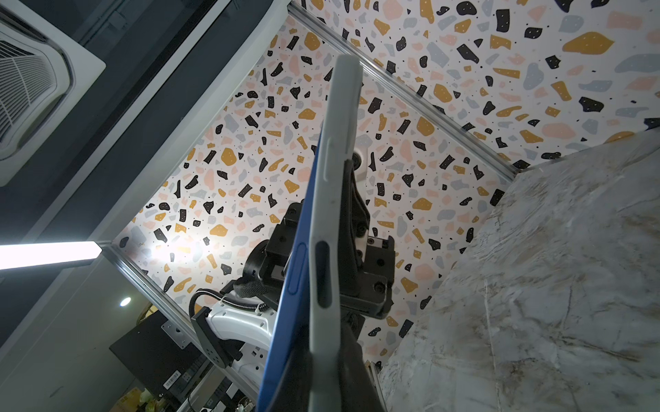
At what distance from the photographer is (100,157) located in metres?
1.698

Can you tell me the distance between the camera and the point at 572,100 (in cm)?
49.3

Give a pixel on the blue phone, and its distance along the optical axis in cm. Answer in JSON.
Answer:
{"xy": [291, 271], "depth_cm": 8.8}

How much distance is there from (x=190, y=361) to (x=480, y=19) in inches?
49.35

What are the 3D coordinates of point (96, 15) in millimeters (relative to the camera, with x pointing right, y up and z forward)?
(-1563, 1203, 1578)

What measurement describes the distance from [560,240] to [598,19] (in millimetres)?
351

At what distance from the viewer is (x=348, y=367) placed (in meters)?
0.070

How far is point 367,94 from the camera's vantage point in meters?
0.824

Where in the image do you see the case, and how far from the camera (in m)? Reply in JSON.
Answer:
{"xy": [330, 213], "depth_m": 0.086}

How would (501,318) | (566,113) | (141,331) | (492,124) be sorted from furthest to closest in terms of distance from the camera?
(141,331) → (492,124) → (566,113) → (501,318)

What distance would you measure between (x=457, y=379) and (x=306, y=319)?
0.501 m

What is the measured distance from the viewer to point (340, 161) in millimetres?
94

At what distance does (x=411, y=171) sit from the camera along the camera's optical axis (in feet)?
2.608

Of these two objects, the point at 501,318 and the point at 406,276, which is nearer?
the point at 501,318

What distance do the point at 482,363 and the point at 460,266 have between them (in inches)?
11.23

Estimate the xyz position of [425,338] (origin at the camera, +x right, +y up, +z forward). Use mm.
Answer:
(253, -317, 584)

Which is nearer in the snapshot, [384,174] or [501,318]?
[501,318]

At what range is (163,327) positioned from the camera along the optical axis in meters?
0.843

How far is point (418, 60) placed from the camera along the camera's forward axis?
0.680m
